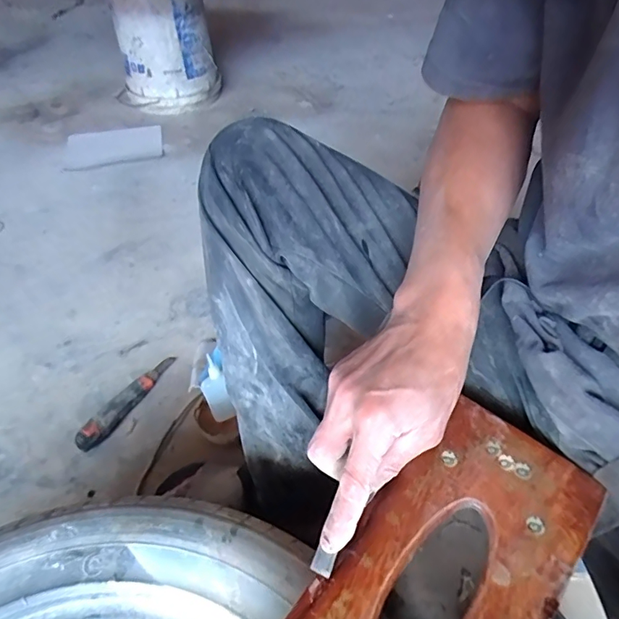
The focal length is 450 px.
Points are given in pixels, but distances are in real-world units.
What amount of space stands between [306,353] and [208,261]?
0.144 meters

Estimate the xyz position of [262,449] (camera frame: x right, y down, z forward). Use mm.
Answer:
(-55, 163, 531)

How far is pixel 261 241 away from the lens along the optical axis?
420mm

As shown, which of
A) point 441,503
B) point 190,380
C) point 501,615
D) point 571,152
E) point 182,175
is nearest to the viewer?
point 571,152

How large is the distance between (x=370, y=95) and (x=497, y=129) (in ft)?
4.596

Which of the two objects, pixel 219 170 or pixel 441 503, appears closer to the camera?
pixel 441 503

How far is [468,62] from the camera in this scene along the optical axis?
0.306m

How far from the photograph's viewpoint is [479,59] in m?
0.302

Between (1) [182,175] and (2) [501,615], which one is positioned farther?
(1) [182,175]

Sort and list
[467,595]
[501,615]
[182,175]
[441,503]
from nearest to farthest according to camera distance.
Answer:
[501,615] < [441,503] < [467,595] < [182,175]

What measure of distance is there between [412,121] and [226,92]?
662 mm

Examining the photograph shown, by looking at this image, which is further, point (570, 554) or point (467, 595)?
point (467, 595)

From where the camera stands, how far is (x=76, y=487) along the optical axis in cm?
63.5

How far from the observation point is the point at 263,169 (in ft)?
1.308

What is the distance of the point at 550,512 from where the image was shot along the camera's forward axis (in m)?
0.307

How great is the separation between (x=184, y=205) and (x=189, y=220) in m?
0.072

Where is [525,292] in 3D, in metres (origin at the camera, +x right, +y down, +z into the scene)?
(0.181, -0.014, 0.380)

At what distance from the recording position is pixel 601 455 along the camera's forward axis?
303mm

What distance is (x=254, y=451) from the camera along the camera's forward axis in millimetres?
528

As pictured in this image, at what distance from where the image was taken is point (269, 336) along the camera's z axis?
46.7 cm

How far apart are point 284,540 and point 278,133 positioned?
367mm

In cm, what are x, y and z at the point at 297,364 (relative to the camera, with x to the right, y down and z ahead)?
(-1.3, 5.8, 48.1)

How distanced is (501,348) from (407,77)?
1625 millimetres
